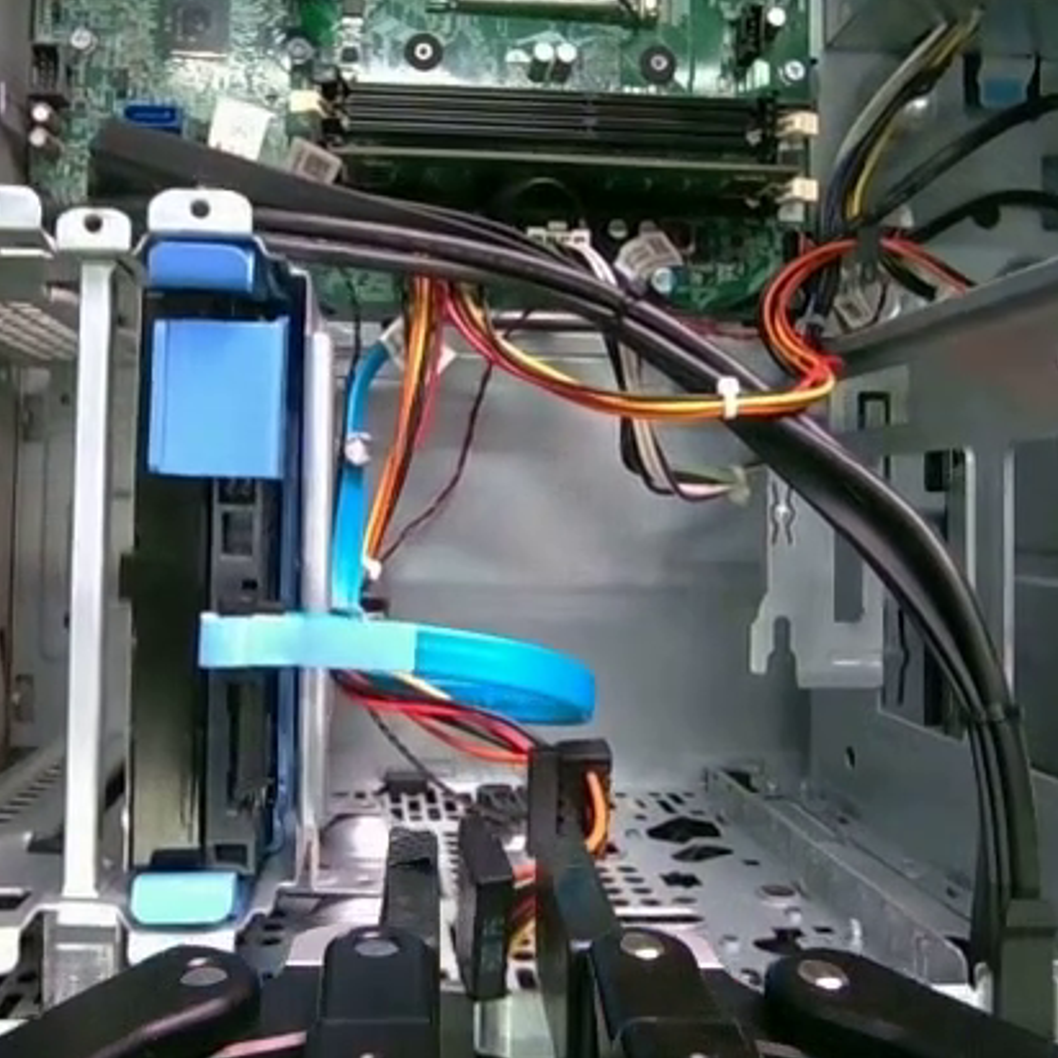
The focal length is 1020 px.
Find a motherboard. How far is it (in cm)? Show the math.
Position in the image: (508, 32)
Opposite edges: (32, 78), (807, 78)
Apparent span = 807 − 32 = 775 px
True span ≈ 24.1 cm
Distance = focal length × true span / apparent span = 1020 × 24.1 / 775 = 31.7 cm
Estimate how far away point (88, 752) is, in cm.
17.1
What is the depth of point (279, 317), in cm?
18.4
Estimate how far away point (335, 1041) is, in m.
0.090
